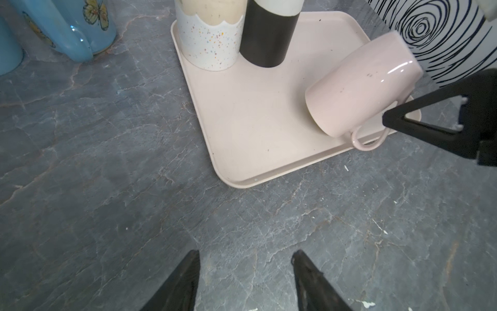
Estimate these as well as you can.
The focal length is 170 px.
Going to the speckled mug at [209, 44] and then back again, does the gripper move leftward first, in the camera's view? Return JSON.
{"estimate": "yes"}
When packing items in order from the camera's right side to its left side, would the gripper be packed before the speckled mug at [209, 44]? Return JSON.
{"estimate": "yes"}
